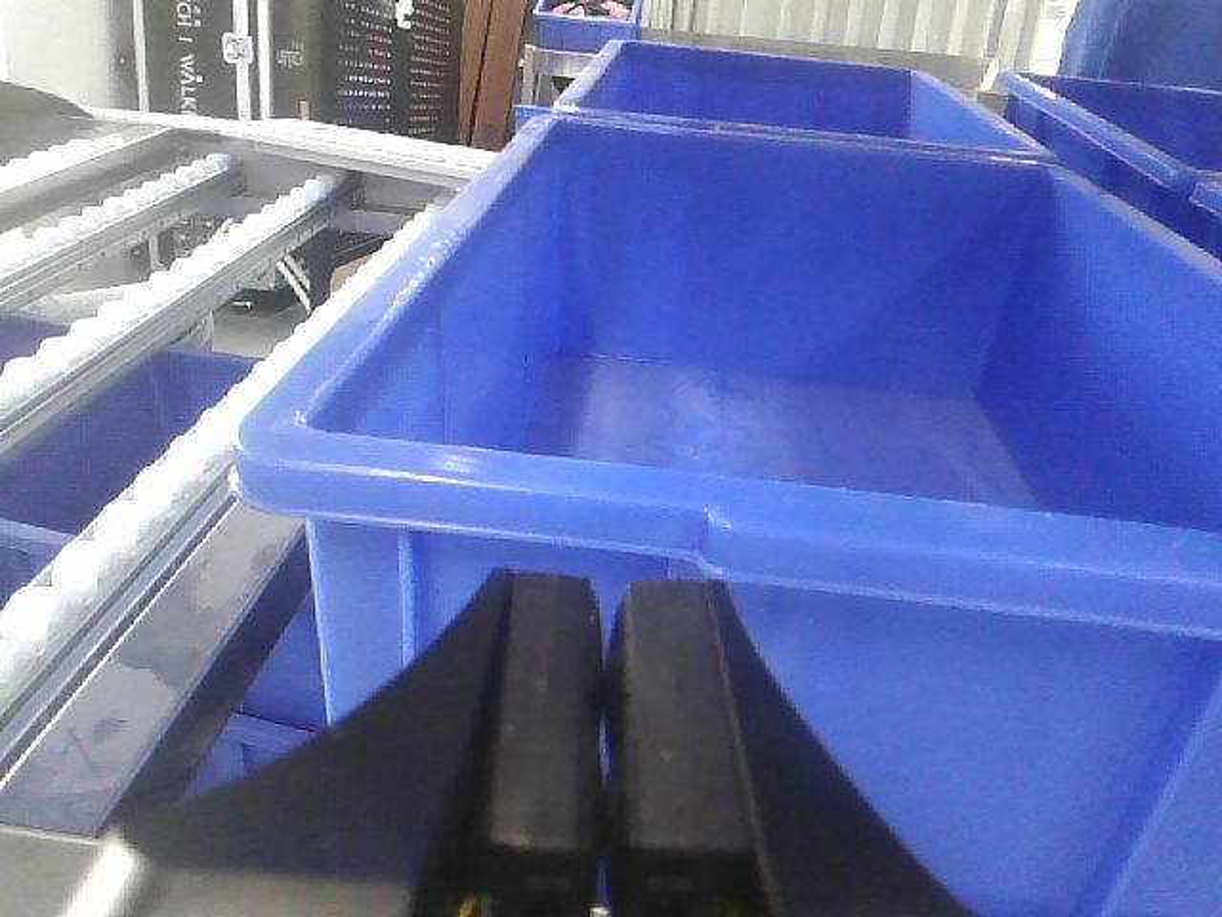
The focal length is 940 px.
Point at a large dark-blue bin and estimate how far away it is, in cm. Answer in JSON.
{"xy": [673, 85], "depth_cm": 97.4}
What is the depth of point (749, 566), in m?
0.217
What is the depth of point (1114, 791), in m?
0.260
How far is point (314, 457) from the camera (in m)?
0.225
